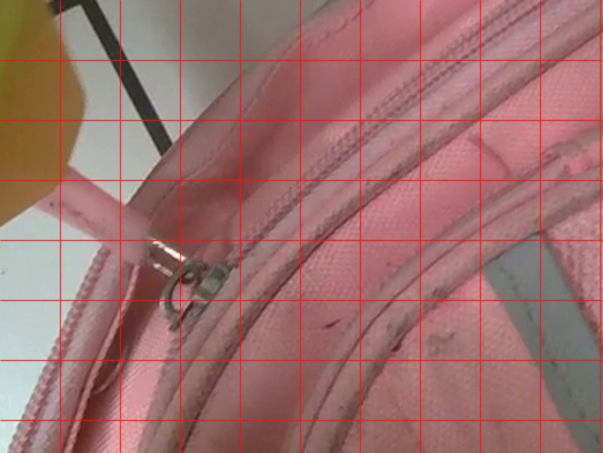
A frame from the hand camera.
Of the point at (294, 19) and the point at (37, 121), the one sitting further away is the point at (294, 19).
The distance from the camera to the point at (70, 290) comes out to 17.3cm.
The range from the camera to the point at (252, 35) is 18.0cm.
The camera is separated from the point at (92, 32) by 18.1cm.
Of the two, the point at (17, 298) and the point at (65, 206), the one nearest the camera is the point at (65, 206).
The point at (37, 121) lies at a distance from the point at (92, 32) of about 9.8cm.
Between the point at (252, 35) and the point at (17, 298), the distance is 8.2cm.
